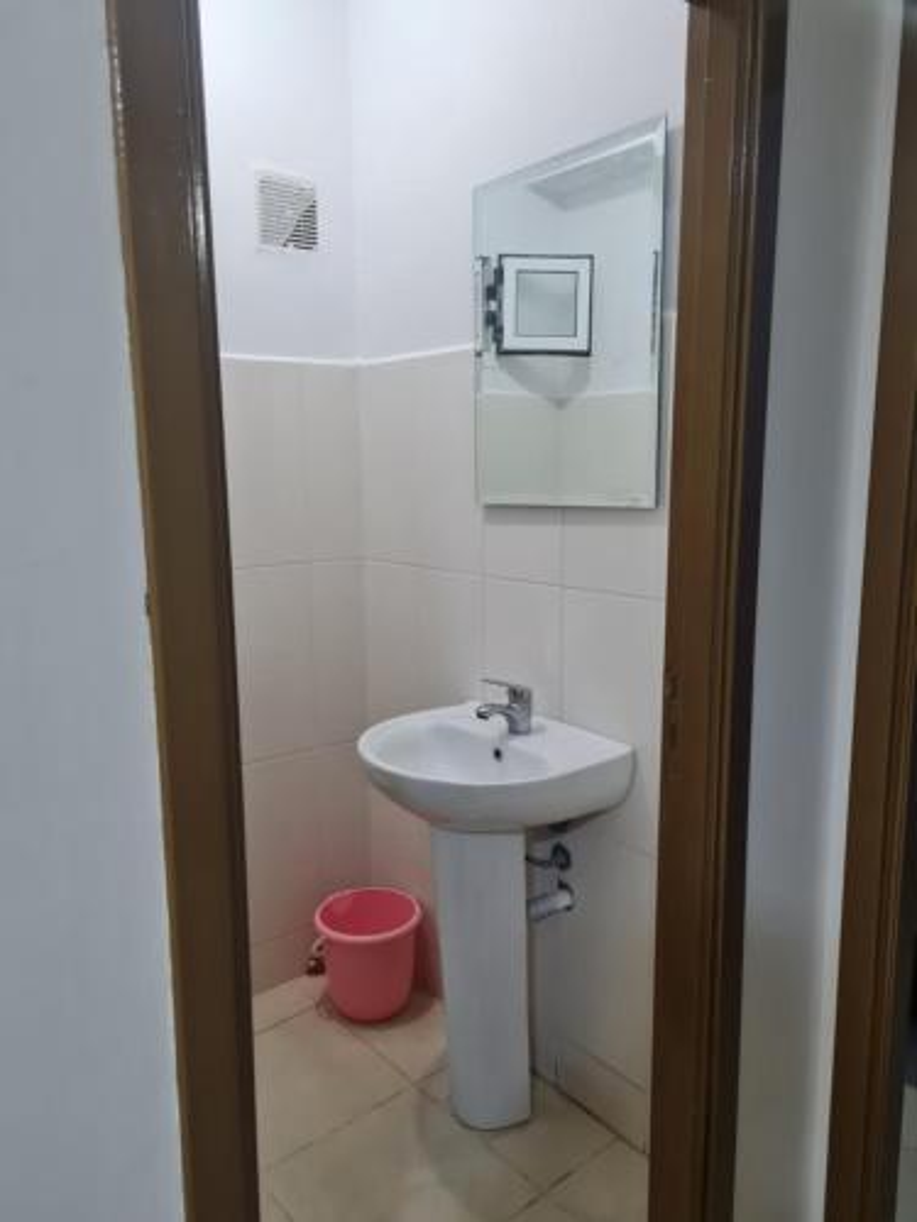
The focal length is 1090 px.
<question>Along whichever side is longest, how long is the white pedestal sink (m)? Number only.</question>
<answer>0.78</answer>
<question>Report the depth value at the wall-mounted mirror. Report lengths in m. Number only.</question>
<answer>2.02</answer>
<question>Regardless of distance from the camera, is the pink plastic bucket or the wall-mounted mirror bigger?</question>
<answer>wall-mounted mirror</answer>
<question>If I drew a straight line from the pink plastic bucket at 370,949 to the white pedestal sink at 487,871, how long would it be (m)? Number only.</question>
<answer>0.48</answer>
